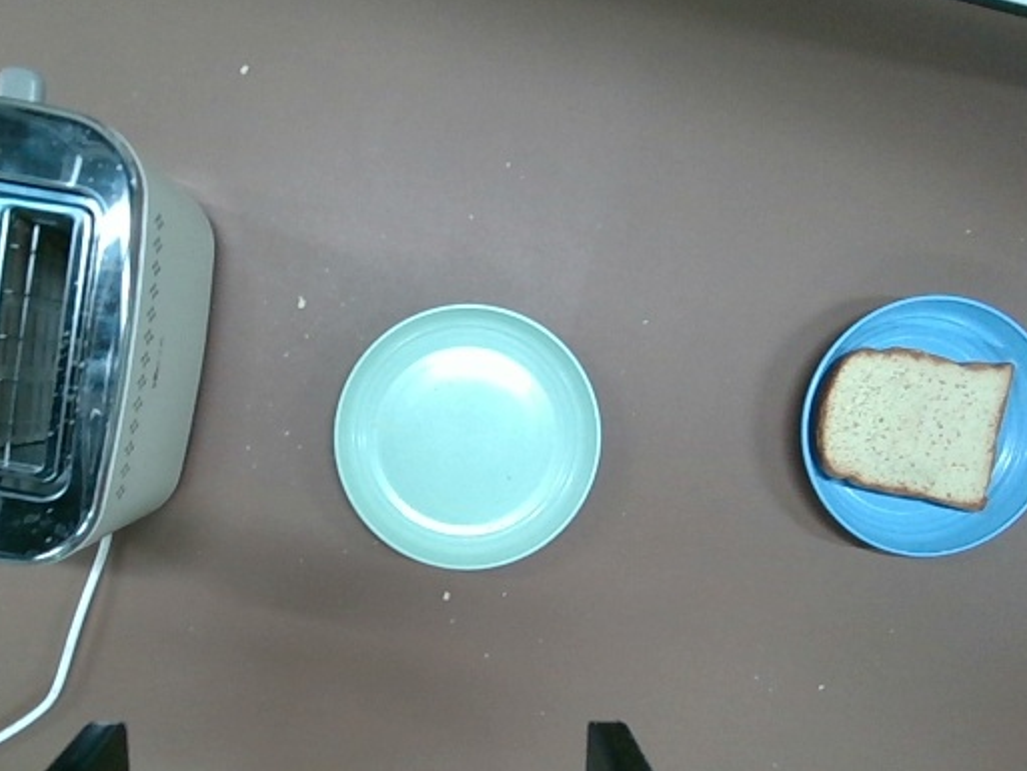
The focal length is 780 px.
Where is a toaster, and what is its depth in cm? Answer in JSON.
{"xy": [93, 251], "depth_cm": 41.0}
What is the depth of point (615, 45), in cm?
58.0
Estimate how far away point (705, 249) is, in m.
0.593
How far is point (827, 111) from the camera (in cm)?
58.6
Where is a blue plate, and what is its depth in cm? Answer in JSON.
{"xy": [955, 327], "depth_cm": 59.3}
